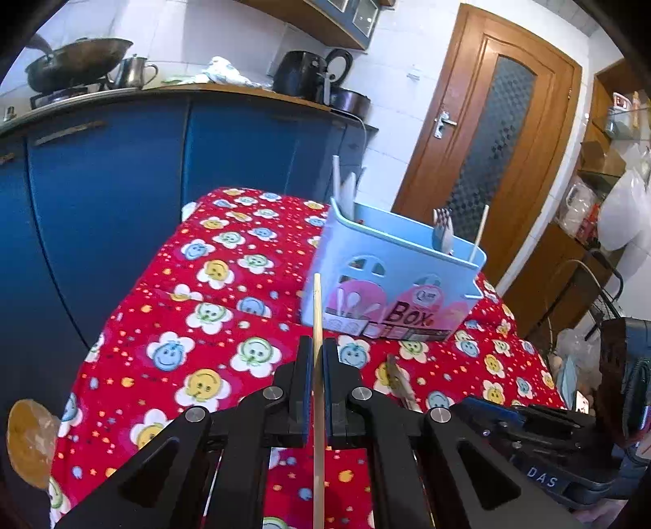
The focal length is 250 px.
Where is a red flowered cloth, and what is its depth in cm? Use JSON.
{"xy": [204, 329], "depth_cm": 19.9}
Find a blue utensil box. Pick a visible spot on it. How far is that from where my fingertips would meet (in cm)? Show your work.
Where the fingertips would meet: pixel (319, 344), depth ~ 13.1 cm
Blue utensil box: pixel (385, 283), depth ~ 20.8 cm
Ahead = object depth - fingertip depth = 20.8 - 13.1 = 7.7 cm
Right of the fingertips ~ 5.6 cm
Down from the fingertips ~ -3.1 cm
Total distance = sqrt(ahead**2 + right**2 + down**2) = sqrt(7.7**2 + 5.6**2 + (-3.1)**2) = 10.0 cm
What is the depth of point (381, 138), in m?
1.355
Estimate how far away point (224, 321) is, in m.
0.212
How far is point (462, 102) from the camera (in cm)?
98.9
